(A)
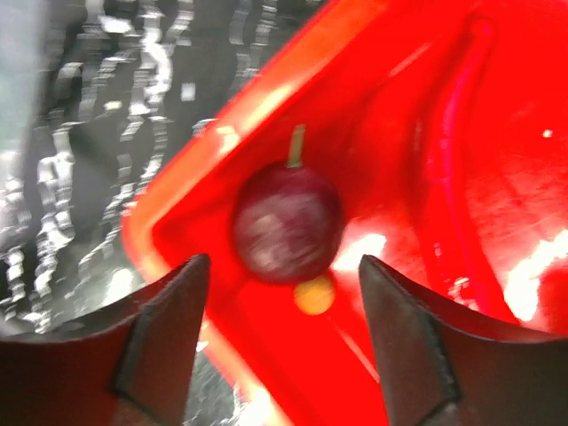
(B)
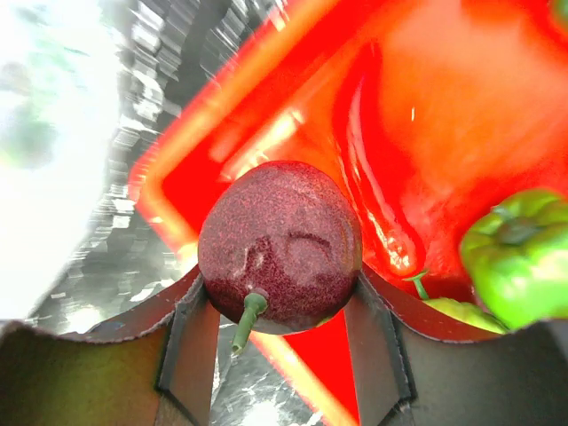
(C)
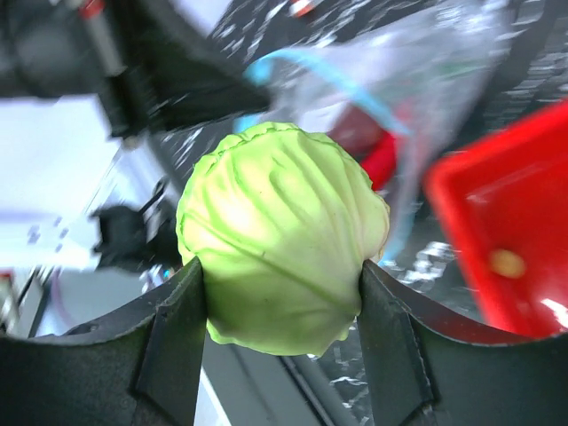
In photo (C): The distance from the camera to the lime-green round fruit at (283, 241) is 11.6cm.
